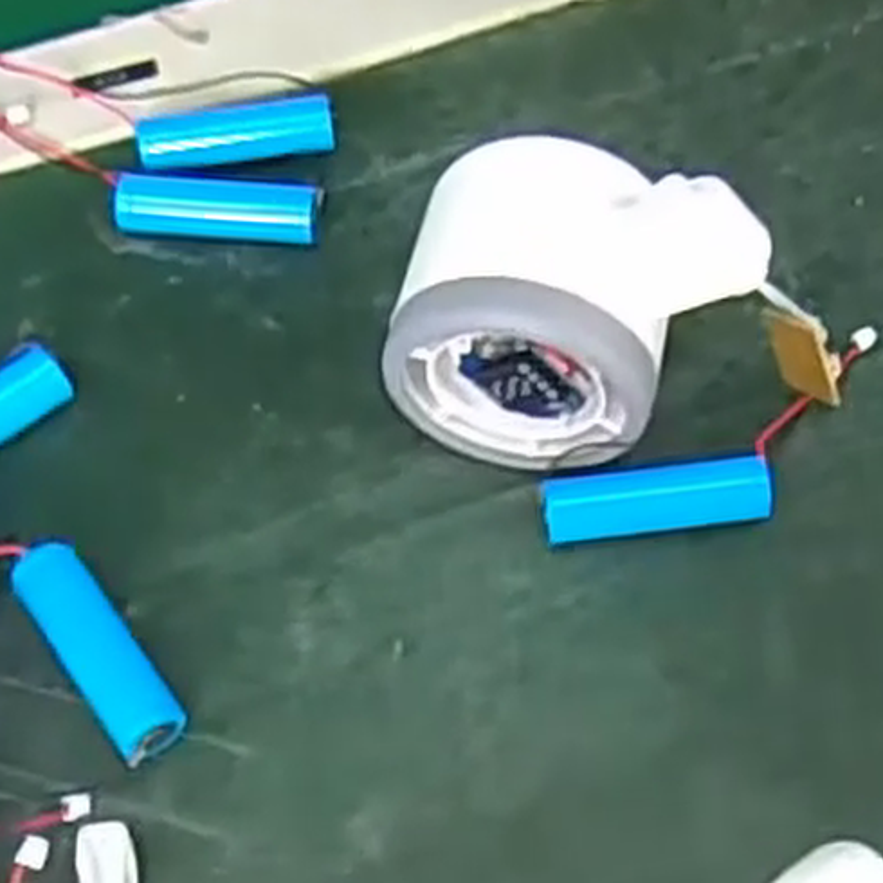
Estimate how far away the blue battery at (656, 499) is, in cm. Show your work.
Edge pixels: (541, 514), (772, 485)
Physical span ≈ 5.2 cm
Span in the image = √((772 - 541)² + (514 - 485)²) = 233 px
Focal length ≈ 1420 px
Distance from the camera = focal length × physical span / span in the image = 1420 × 5.2 / 233 = 31.7 cm
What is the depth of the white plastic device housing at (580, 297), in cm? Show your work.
Edge pixels: (434, 186), (758, 290)
Physical span ≈ 7.6 cm
Span in the image = √((758 - 434)² + (290 - 186)²) = 340 px
Distance from the camera = focal length × physical span / span in the image = 1420 × 7.6 / 340 = 31.7 cm
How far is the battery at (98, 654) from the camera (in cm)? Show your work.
Edge pixels: (29, 548), (162, 751)
Physical span ≈ 5.1 cm
Span in the image = √((162 - 29)² + (751 - 548)²) = 243 px
Distance from the camera = focal length × physical span / span in the image = 1420 × 5.1 / 243 = 29.8 cm
